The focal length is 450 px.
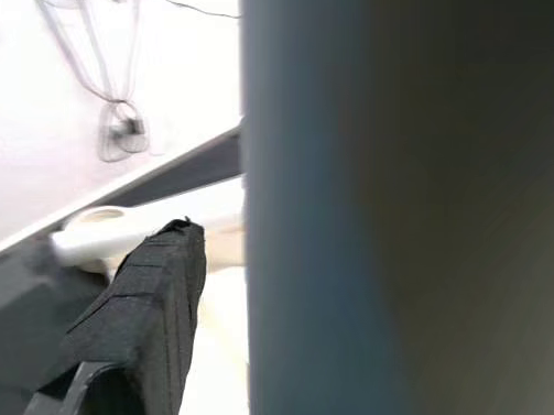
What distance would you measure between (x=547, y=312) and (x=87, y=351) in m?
0.060

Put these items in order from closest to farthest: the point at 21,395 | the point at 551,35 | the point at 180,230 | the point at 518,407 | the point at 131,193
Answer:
the point at 551,35 → the point at 518,407 → the point at 180,230 → the point at 21,395 → the point at 131,193

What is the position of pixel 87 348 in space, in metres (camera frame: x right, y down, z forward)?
(-0.026, 0.020, 0.063)

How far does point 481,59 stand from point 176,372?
0.218 ft

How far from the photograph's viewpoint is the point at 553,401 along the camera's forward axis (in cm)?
6.4

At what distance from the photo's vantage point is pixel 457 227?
50 millimetres

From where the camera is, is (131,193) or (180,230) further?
(131,193)

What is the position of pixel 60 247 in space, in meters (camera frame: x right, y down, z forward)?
(-0.195, 0.036, 0.401)

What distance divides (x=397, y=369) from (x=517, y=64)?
4.1 cm

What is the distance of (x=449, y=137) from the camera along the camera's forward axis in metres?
0.045

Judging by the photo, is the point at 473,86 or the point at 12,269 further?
the point at 12,269

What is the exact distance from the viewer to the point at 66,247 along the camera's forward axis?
1.299 feet

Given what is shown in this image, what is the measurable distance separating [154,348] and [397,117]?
0.048 meters

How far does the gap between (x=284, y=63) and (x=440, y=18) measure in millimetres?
19

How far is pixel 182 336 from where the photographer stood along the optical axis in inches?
3.20

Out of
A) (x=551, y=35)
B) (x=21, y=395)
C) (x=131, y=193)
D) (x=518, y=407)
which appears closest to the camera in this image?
(x=551, y=35)

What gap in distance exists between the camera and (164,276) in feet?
0.258

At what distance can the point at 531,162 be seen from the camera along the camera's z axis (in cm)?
4.5

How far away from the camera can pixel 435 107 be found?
1.74 inches

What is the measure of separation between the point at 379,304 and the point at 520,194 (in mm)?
21

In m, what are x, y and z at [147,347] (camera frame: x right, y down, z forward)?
(-0.019, 0.020, 0.065)

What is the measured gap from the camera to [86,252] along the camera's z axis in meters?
0.388

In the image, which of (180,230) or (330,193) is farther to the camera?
(180,230)
